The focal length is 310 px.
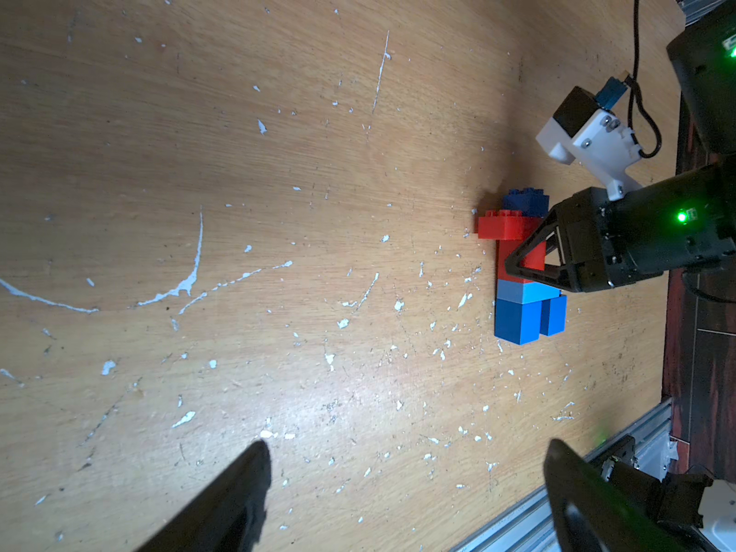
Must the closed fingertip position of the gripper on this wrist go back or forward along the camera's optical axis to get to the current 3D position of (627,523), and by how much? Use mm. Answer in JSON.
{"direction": "back", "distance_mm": 37}

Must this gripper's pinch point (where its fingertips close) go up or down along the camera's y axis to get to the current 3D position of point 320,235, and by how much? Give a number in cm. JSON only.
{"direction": "up", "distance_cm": 7.8}

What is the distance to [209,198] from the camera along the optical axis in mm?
192

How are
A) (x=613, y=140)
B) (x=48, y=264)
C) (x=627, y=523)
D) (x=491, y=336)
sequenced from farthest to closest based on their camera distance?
1. (x=491, y=336)
2. (x=613, y=140)
3. (x=48, y=264)
4. (x=627, y=523)

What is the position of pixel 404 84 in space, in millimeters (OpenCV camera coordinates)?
(31, -145, 251)

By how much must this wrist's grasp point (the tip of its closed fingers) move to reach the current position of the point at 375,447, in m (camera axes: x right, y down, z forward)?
(-0.003, 0.082, 0.162)

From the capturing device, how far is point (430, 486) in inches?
11.34

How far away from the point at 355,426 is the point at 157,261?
17.2cm

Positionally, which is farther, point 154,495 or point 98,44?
point 154,495

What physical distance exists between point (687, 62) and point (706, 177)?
0.07m

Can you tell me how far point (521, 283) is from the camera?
28.8 centimetres

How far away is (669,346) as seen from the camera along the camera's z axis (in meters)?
0.60

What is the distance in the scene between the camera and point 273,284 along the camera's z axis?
212 mm

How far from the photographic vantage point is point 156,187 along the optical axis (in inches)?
7.10

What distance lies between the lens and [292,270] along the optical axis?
0.22 meters

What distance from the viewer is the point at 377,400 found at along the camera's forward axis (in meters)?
0.26

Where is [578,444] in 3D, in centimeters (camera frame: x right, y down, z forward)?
(31.2, 23.4, 42.5)

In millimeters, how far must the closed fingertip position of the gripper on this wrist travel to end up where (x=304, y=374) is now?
142

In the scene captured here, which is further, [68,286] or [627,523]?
[68,286]

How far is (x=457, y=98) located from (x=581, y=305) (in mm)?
320

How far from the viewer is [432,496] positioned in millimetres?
289

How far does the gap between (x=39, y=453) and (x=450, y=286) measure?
27.5 centimetres

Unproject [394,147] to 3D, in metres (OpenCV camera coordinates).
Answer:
(0.023, -0.097, 0.250)

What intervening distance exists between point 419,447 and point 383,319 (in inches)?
4.79

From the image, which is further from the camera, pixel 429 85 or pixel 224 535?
pixel 429 85

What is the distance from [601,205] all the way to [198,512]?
270mm

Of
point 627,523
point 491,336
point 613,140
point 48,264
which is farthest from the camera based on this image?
point 491,336
